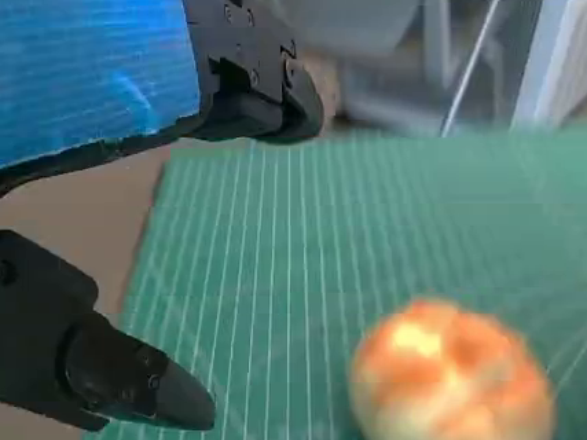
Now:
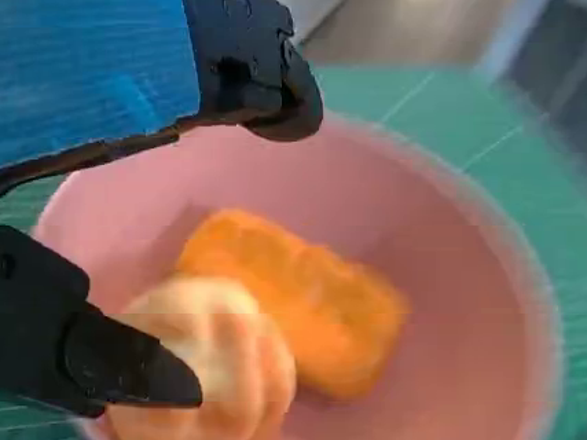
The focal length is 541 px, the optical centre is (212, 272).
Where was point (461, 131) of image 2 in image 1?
out of view
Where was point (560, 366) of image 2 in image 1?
out of view
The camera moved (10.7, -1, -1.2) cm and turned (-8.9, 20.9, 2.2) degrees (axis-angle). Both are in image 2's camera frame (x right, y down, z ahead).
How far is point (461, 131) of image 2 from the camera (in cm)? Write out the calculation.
In image 1: out of view, so can't triangulate
Depth by eye ≈ 45.3 cm
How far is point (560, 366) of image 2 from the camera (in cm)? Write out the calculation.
In image 1: out of view, so can't triangulate
Depth by eye ≈ 31.3 cm
